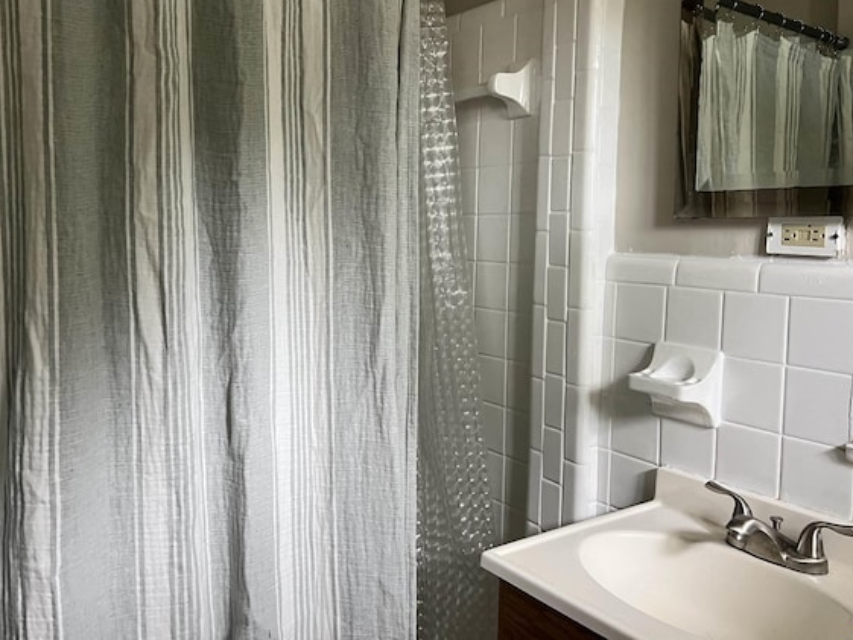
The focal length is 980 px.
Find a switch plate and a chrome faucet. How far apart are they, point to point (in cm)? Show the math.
Switch plate: at (806, 236), depth ≈ 131.3 cm
Chrome faucet: at (774, 537), depth ≈ 129.9 cm
Difference across the image ≈ 40.0 cm
Depth difference = 131.3 - 129.9 = 1.4 cm
Distance = √(difference across the image² + depth difference²) = √(40.0² + 1.4²) = 40.0 cm
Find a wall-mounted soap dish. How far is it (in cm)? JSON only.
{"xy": [683, 383], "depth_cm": 139.9}
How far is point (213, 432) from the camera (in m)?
1.336
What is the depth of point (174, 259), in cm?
127.1
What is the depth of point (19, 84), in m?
1.177
